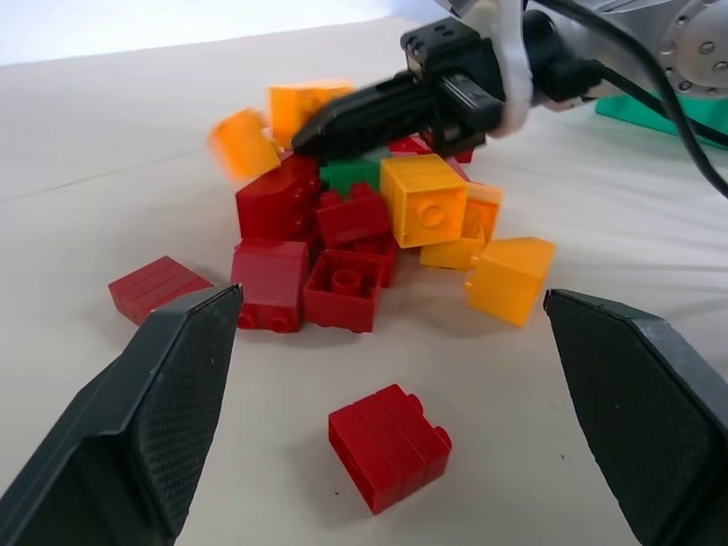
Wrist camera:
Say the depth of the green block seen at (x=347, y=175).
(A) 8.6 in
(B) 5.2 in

A

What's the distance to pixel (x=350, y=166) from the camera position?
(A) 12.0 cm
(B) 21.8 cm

B

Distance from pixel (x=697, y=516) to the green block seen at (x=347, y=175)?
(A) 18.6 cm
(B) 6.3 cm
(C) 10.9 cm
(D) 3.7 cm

A

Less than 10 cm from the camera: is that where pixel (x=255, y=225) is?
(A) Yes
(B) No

B

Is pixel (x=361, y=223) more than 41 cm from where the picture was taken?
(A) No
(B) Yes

A

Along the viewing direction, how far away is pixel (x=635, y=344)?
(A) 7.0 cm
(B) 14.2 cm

A

